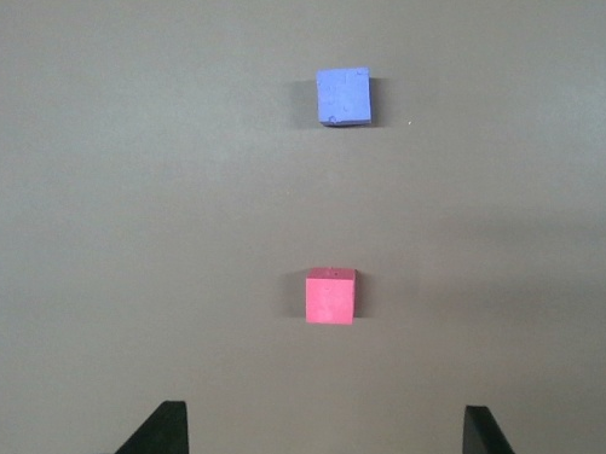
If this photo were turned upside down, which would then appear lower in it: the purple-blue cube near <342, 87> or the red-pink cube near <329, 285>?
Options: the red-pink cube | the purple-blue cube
the purple-blue cube
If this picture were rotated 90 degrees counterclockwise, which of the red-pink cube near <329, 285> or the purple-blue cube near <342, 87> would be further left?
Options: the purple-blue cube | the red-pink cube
the purple-blue cube
